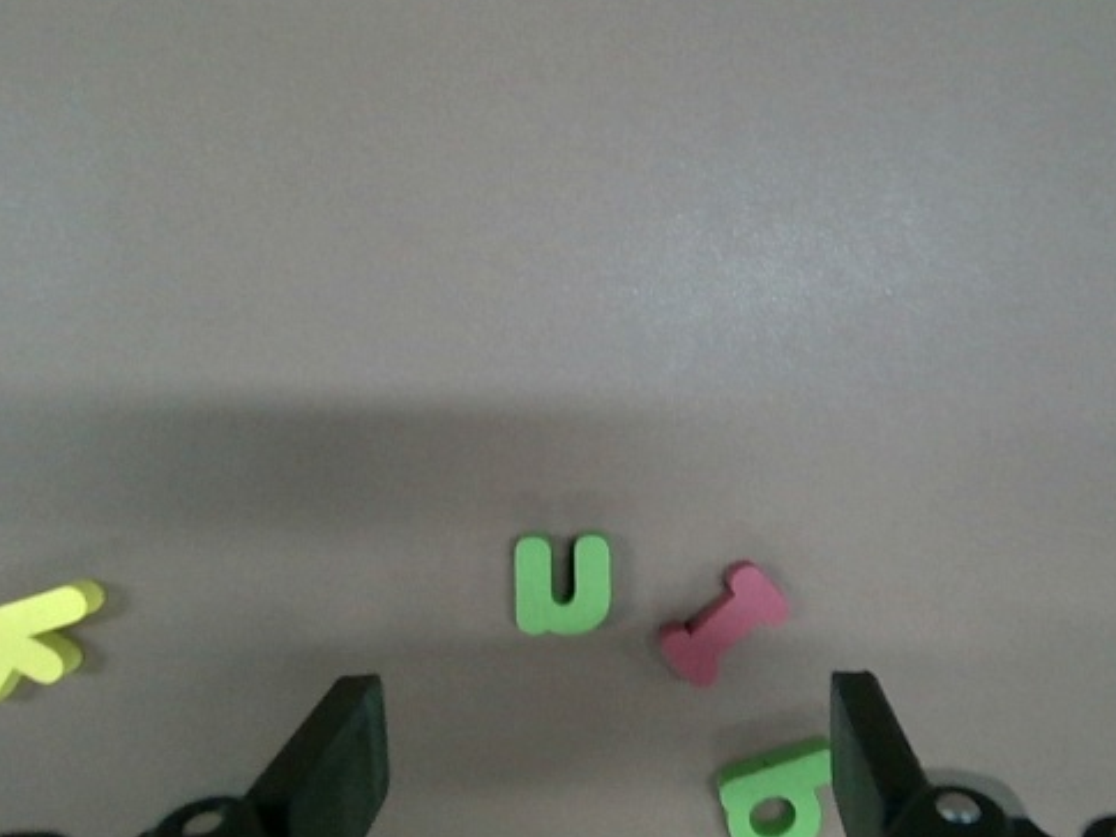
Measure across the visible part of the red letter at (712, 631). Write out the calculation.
Actual size ≈ 3.2 cm
Edge pixels: (672, 667), (771, 581)
Size in pixels = √((771 - 672)² + (667 - 581)²) = 131 px
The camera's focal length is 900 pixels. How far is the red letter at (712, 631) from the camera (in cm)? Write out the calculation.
Distance = focal length × actual size / size in pixels = 900 × 3.2 / 131 = 22.0 cm
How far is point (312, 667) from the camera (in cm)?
21.9
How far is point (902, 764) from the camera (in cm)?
11.9
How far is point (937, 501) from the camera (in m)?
0.230
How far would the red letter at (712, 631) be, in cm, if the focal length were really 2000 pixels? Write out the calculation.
Distance = focal length × actual size / size in pixels = 2000 × 3.2 / 131 = 48.9 cm
